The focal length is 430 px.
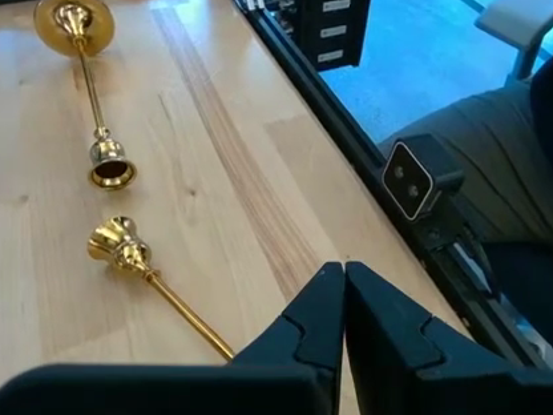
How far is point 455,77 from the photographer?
1.820 metres

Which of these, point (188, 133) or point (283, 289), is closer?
point (283, 289)

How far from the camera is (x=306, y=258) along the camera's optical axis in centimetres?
29.2

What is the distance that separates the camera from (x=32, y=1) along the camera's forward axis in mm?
503

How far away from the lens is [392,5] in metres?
2.225

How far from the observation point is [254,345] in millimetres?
64

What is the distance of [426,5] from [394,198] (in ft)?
7.593

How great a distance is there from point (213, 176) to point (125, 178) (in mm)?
64

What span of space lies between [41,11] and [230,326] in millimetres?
328

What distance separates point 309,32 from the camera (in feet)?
2.176

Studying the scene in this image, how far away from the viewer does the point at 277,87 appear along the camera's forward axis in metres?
0.413

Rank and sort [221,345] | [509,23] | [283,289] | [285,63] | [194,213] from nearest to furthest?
[221,345]
[283,289]
[194,213]
[285,63]
[509,23]

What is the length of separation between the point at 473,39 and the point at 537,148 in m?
1.799

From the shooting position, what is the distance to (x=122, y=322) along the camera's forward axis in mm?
263

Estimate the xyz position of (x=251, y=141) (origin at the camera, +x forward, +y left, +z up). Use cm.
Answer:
(36.3, 2.0, 5.5)

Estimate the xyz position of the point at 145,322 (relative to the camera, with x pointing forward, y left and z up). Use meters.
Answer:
(0.263, 0.078, -0.069)

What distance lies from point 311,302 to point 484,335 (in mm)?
226

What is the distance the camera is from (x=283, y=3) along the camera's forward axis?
640 millimetres

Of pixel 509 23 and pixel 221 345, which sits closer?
pixel 221 345

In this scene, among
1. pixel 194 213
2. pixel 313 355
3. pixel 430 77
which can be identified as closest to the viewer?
pixel 313 355

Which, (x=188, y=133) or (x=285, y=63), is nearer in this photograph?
(x=188, y=133)

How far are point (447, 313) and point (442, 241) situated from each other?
0.164ft

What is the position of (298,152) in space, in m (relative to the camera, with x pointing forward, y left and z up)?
(0.358, -0.019, 0.046)
